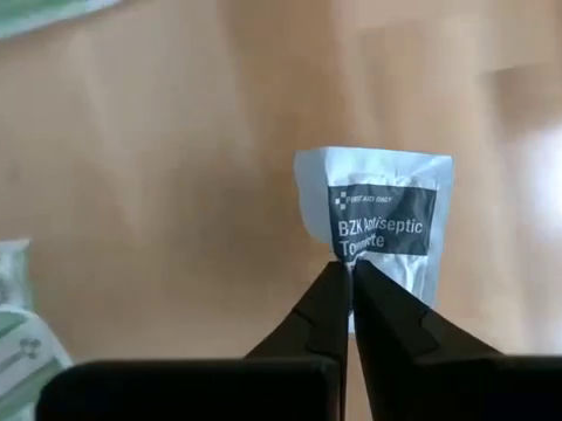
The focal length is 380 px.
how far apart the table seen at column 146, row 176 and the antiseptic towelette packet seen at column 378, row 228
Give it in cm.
around 7.0 centimeters
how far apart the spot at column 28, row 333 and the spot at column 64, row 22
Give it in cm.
around 8.6 centimeters
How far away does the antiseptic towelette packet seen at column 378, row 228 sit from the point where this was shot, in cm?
around 10.5 centimeters
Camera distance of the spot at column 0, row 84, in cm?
around 10.8 centimeters
